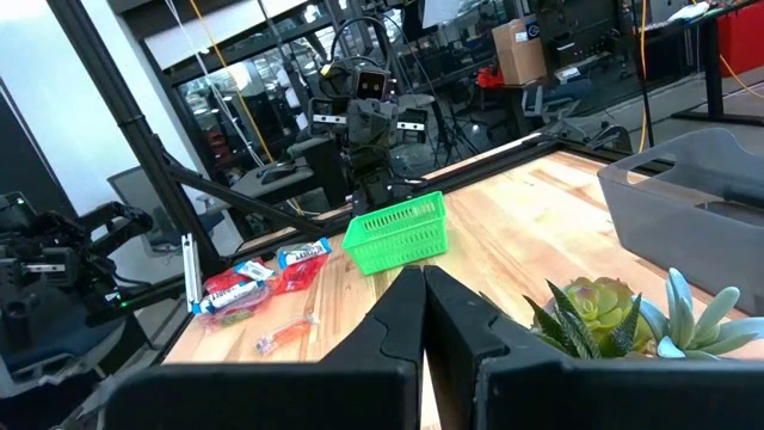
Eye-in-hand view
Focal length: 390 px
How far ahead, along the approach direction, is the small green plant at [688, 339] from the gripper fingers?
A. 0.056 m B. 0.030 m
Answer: A
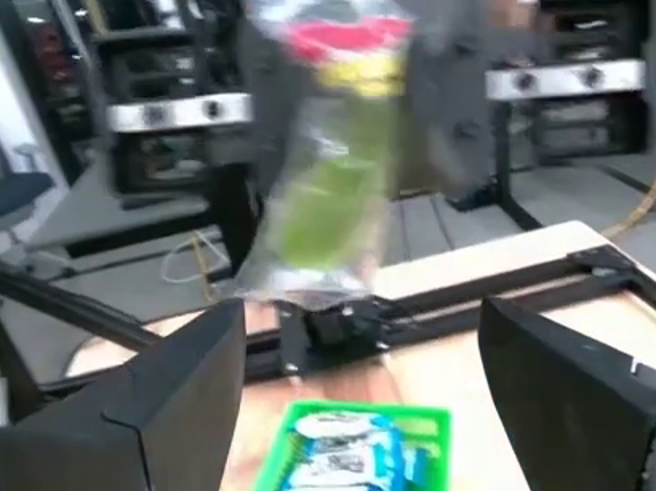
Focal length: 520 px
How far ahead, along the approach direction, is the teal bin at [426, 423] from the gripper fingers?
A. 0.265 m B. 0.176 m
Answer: A
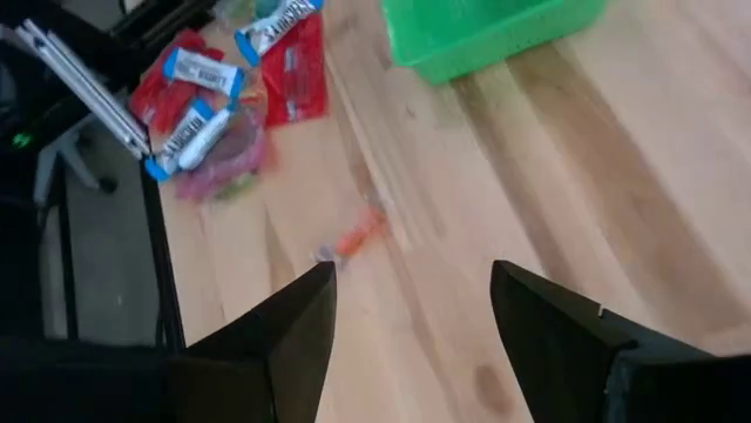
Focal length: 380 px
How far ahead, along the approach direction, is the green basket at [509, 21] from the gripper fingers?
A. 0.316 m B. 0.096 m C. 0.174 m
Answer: C
